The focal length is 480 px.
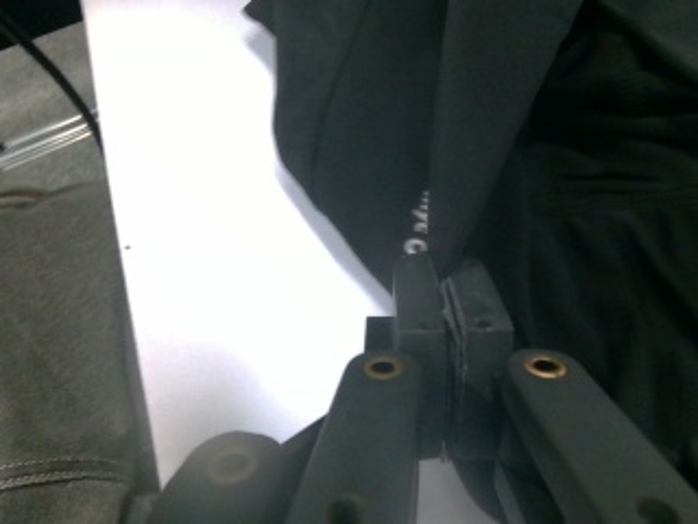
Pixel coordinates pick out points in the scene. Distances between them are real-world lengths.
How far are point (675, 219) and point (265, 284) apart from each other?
0.138 meters

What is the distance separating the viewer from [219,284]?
6.02 inches

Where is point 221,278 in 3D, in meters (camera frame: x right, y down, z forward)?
(-0.040, 0.005, 0.154)

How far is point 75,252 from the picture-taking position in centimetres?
29.1

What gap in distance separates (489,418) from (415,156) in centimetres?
8.8

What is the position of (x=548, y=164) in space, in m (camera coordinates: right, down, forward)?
(0.072, -0.035, 0.165)

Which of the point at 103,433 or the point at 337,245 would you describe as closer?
the point at 337,245

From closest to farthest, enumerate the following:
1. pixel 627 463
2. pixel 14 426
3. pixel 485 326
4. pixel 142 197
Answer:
1. pixel 627 463
2. pixel 485 326
3. pixel 142 197
4. pixel 14 426

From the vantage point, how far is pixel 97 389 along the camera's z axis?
26.2 centimetres

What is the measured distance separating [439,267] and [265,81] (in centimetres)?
12.3

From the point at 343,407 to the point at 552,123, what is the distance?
0.153m

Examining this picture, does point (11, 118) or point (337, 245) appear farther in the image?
point (11, 118)

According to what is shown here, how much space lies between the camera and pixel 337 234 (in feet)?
0.491

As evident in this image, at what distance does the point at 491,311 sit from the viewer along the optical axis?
0.268 ft

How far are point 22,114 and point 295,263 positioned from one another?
147.9 centimetres

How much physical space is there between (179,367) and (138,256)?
0.043 meters

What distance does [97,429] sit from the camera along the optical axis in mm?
254

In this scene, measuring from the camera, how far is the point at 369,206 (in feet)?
0.448

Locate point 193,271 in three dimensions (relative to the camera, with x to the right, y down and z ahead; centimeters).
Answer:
(-4.9, 0.3, 15.7)

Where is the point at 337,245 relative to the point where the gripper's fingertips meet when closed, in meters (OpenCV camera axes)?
(-0.022, -0.011, 0.035)

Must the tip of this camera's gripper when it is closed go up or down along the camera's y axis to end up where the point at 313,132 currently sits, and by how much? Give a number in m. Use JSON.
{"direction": "up", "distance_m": 0.047}

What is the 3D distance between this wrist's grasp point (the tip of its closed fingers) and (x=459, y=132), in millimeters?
45

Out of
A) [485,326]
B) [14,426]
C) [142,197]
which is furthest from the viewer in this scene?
[14,426]

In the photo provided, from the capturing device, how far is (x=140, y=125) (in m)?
0.190

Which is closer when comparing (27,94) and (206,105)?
(206,105)

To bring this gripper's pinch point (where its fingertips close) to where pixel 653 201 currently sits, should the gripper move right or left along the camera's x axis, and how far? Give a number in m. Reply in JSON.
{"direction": "right", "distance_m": 0.085}

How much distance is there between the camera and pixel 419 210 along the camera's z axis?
5.28 inches
